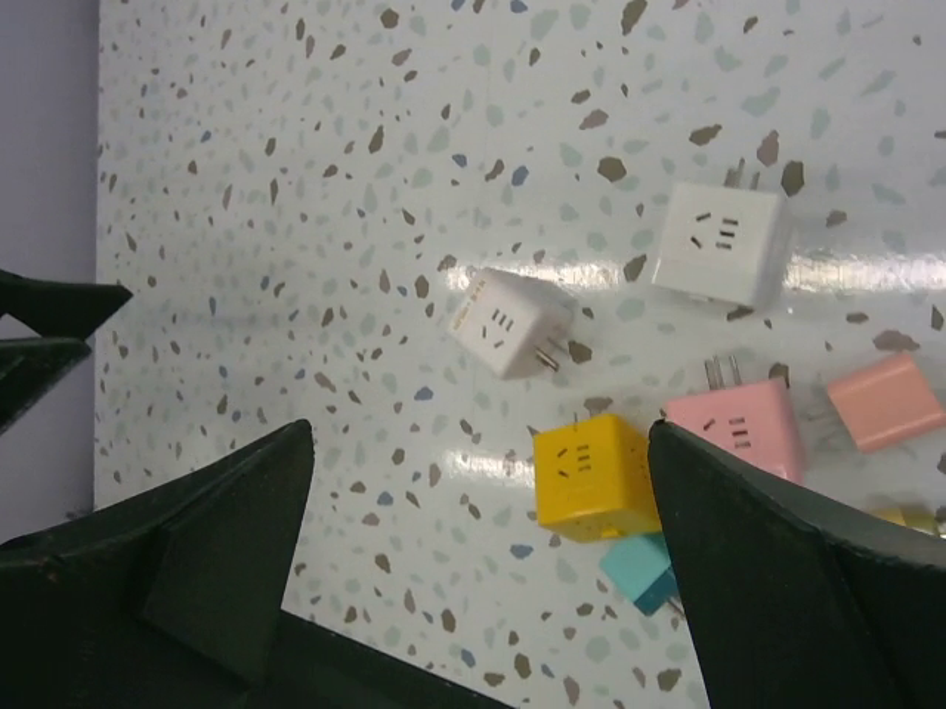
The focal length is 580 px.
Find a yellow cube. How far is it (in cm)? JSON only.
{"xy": [593, 473], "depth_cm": 33.6}
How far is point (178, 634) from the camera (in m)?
0.08
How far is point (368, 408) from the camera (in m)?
0.52
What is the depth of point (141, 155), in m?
0.69
